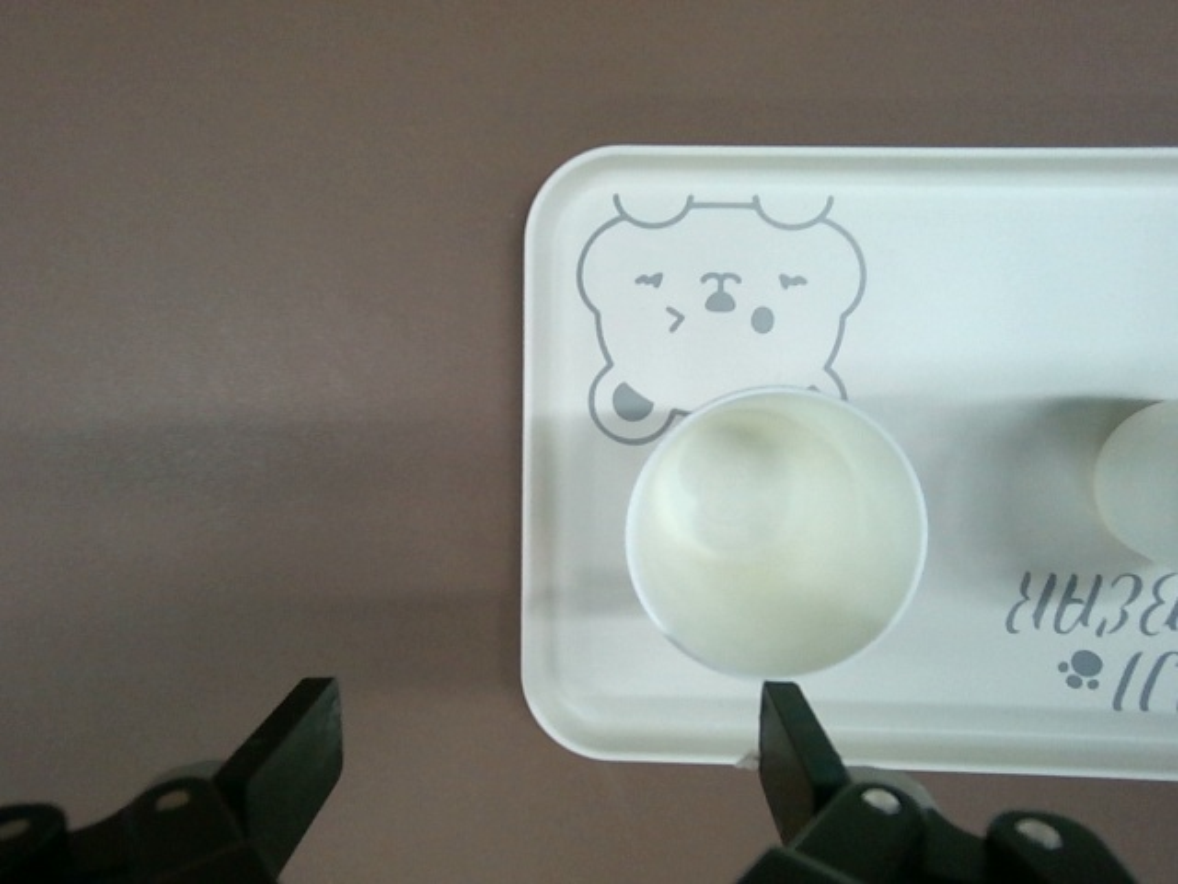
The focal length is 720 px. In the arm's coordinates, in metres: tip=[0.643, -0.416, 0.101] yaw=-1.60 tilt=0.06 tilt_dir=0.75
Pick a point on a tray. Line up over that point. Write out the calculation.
Tray: pixel (983, 295)
Where the gripper would land: (579, 601)
Error right in the picture ≈ 0.149 m
Error up in the picture ≈ 0.111 m
Picture right, in the arm's axes = (cos(yaw), sin(yaw)) = (cos(-1.60), sin(-1.60)) = (-0.029, -1.000)
Picture up, in the arm's axes = (-sin(yaw), cos(yaw)) = (1.000, -0.029)
Move = error right × picture right + error up × picture up = 0.149 × (-0.029, -1.000) + 0.111 × (1.000, -0.029) = (0.107, -0.152) m
Goal = tip + move = (0.643, -0.416) + (0.107, -0.152) = (0.750, -0.568) m
Length of the move = √(0.107² + (-0.152)²) = 0.186 m
Lined up already (within 0.02 m)? 0.186 ≥ 0.02, so no
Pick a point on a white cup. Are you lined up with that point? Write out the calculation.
White cup: pixel (1134, 479)
Where the gripper would land: (579, 601)
Error right in the picture ≈ 0.188 m
Error up in the picture ≈ 0.047 m
Picture right, in the arm's axes = (cos(yaw), sin(yaw)) = (cos(-1.60), sin(-1.60)) = (-0.029, -1.000)
Picture up, in the arm's axes = (-sin(yaw), cos(yaw)) = (1.000, -0.029)
Move = error right × picture right + error up × picture up = 0.188 × (-0.029, -1.000) + 0.047 × (1.000, -0.029) = (0.042, -0.189) m
Goal = tip + move = (0.643, -0.416) + (0.042, -0.189) = (0.685, -0.605) m
Length of the move = √(0.042² + (-0.189)²) = 0.194 m
Lined up (within 0.02 m)? 0.194 ≥ 0.02, so no
